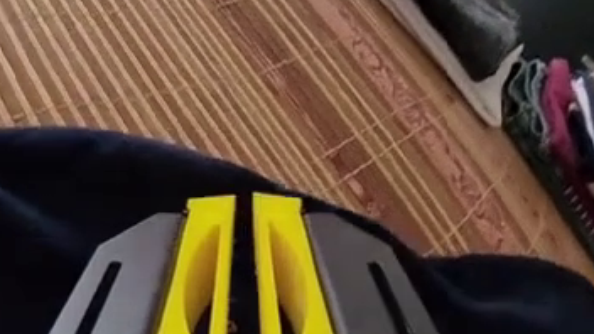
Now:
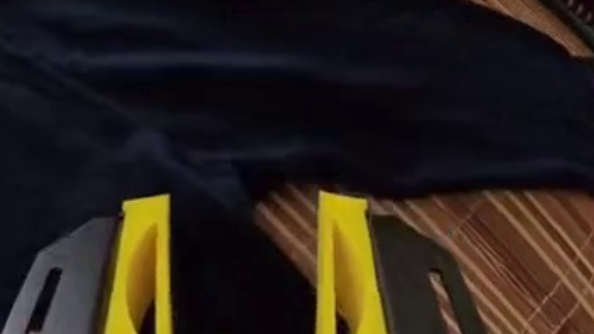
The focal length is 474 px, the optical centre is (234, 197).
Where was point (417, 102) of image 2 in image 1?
out of view
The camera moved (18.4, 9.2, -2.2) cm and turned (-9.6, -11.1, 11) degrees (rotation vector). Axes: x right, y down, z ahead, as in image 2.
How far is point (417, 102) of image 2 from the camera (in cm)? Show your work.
In image 1: out of view, so can't triangulate
Estimated depth ≈ 30.4 cm
